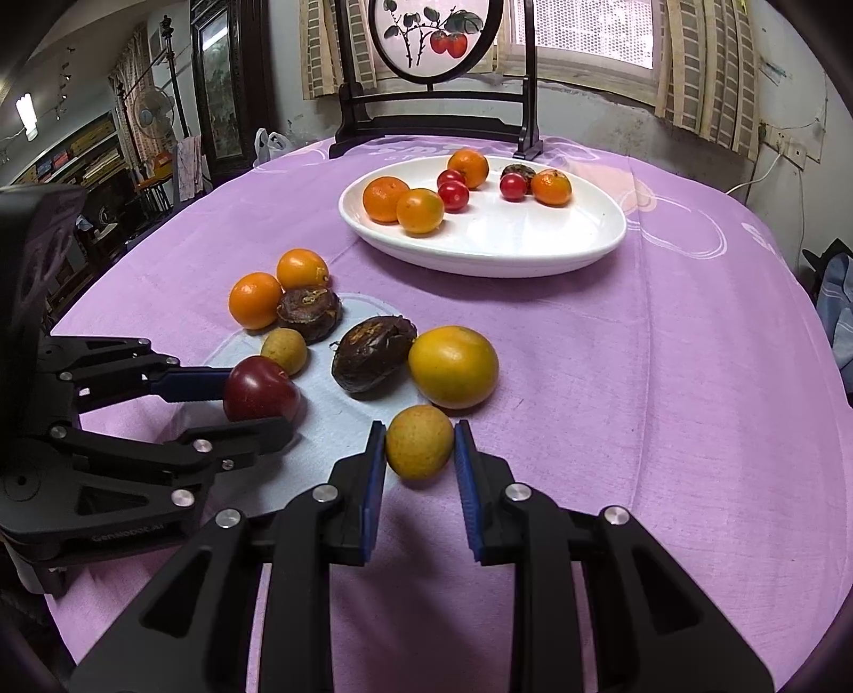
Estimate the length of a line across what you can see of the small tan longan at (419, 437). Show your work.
Real size ≈ 2.9 cm
Opposite edges: (419, 404), (419, 484)
Size in the image = 484 - 404 = 80 px
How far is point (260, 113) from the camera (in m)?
1.114
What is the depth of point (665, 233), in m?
0.248
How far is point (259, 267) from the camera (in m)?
0.257
